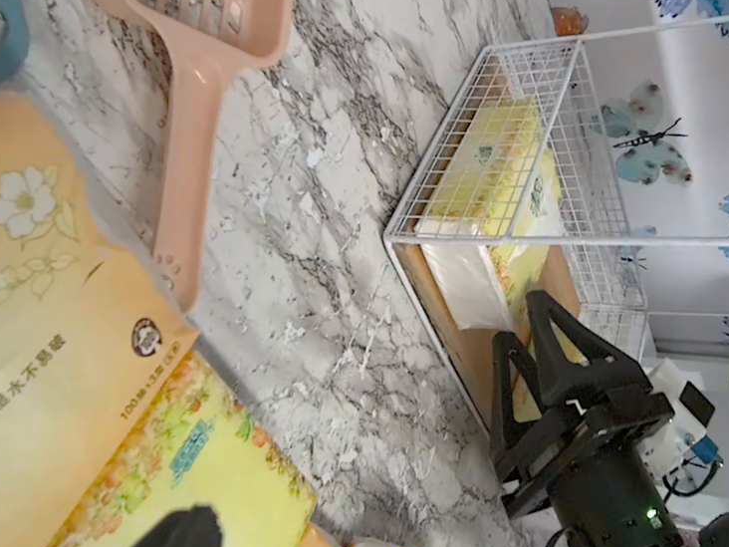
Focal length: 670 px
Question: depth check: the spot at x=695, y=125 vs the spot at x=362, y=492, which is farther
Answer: spot at x=695, y=125

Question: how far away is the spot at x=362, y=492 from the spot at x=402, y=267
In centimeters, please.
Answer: 12.0

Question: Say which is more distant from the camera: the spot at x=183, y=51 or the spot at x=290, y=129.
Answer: spot at x=290, y=129

